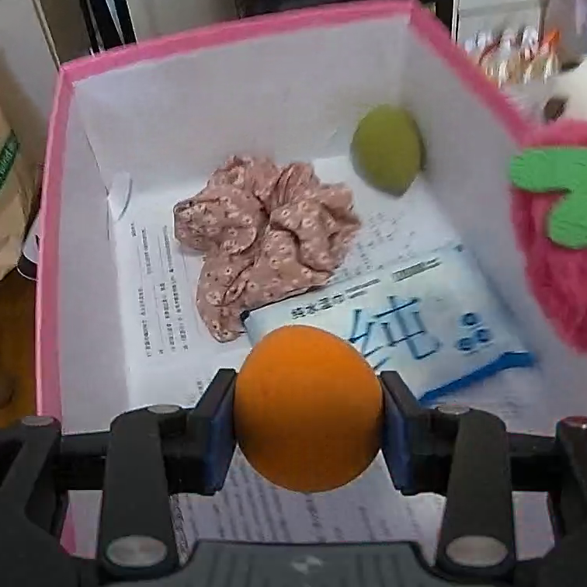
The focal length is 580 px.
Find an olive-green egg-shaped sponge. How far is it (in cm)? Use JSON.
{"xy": [387, 150], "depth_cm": 34.6}
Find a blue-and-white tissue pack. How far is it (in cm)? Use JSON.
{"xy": [426, 318], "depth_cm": 27.9}
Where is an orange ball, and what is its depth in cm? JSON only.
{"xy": [306, 392], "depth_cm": 13.1}
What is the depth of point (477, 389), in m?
0.26
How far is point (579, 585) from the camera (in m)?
0.05
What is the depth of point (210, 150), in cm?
34.7
